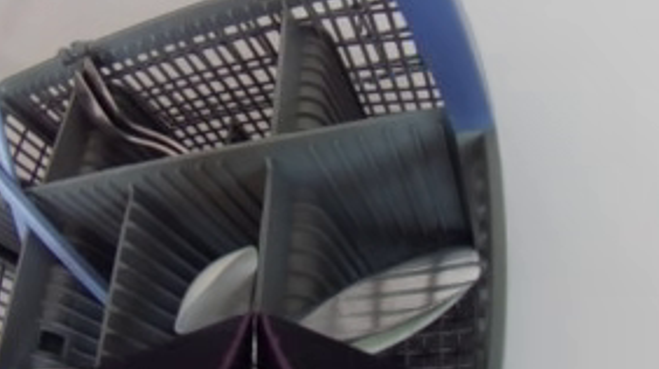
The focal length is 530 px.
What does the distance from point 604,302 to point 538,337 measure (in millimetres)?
32

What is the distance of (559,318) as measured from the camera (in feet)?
0.671

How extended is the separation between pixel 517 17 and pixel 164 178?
0.228 metres

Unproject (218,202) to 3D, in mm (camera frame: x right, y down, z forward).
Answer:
(-38, 6, 181)

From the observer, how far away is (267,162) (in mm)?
173

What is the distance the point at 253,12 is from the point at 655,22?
22.9cm

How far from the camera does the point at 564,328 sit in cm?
20.2

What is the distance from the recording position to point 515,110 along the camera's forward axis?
26.2cm

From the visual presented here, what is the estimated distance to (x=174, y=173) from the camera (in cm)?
17.2

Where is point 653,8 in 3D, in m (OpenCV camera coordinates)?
(0.197, -0.103, 0.263)

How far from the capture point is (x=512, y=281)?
0.220 metres

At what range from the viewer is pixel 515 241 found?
0.749 ft

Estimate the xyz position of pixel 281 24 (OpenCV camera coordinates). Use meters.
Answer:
(-0.018, -0.064, 0.206)

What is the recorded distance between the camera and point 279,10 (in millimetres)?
207

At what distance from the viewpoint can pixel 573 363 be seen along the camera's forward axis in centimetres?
19.3
